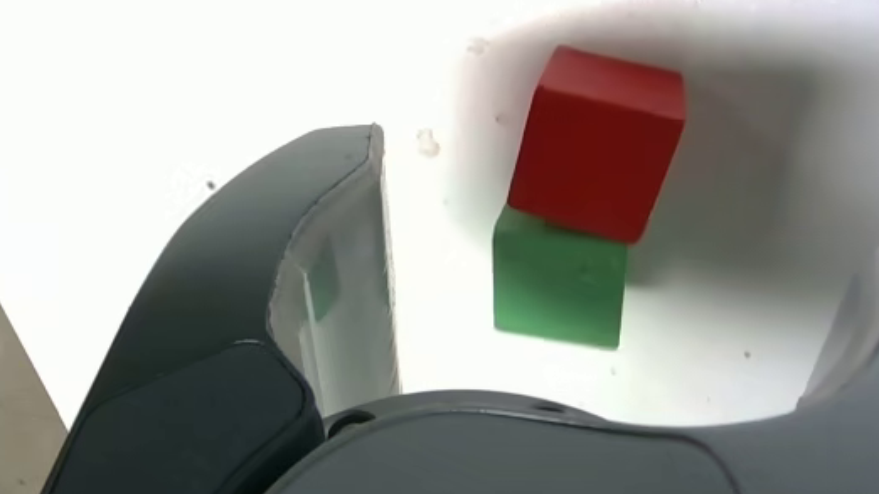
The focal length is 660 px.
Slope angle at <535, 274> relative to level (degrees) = 2
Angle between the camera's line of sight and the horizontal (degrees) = 53
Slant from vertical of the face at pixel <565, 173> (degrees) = 89
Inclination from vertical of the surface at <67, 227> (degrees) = 90
